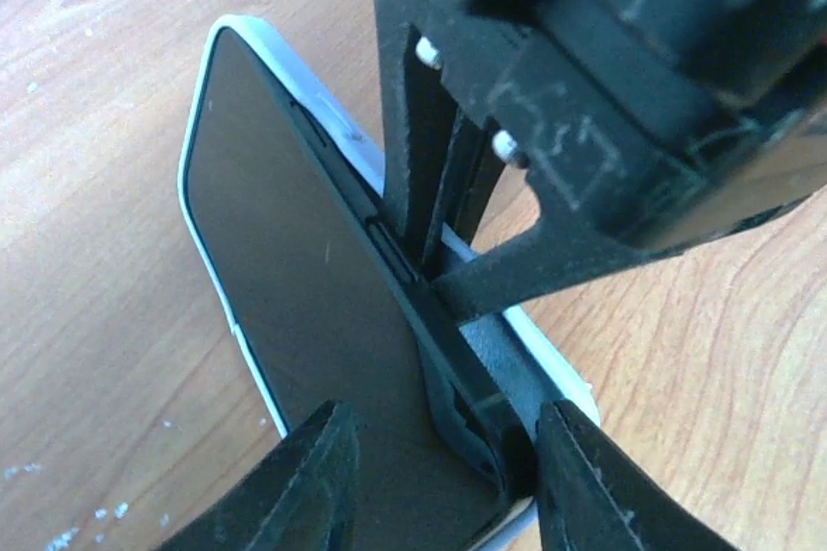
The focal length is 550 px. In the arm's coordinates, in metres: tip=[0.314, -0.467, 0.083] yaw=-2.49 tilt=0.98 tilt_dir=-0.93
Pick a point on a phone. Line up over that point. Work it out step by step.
Phone: pixel (305, 302)
Where the gripper would land: (447, 434)
Gap right in the picture ≈ -0.033 m
Gap up in the picture ≈ 0.035 m
Picture right, in the arm's axes = (cos(yaw), sin(yaw)) = (cos(-2.49), sin(-2.49)) = (-0.795, -0.606)
Picture up, in the arm's axes = (-sin(yaw), cos(yaw)) = (0.606, -0.795)
Move = gap right × picture right + gap up × picture up = -0.033 × (-0.795, -0.606) + 0.035 × (0.606, -0.795) = (0.047, -0.008) m
Target = tip + move = (0.314, -0.467) + (0.047, -0.008) = (0.361, -0.475) m
Length of the move = √(0.047² + (-0.008)²) = 0.048 m
Lined up before the move (within 0.02 m)? 0.048 ≥ 0.02, so no
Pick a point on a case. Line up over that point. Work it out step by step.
Case: pixel (550, 365)
Where the gripper would land: (447, 434)
Gap right in the picture ≈ 0.019 m
Gap up in the picture ≈ 0.012 m
Picture right, in the arm's axes = (cos(yaw), sin(yaw)) = (cos(-2.49), sin(-2.49)) = (-0.795, -0.606)
Picture up, in the arm's axes = (-sin(yaw), cos(yaw)) = (0.606, -0.795)
Move = gap right × picture right + gap up × picture up = 0.019 × (-0.795, -0.606) + 0.012 × (0.606, -0.795) = (-0.008, -0.021) m
Target = tip + move = (0.314, -0.467) + (-0.008, -0.021) = (0.306, -0.488) m
Length of the move = √((-0.008)² + (-0.021)²) = 0.022 m
Lined up before the move (within 0.02 m)? 0.022 ≥ 0.02, so no
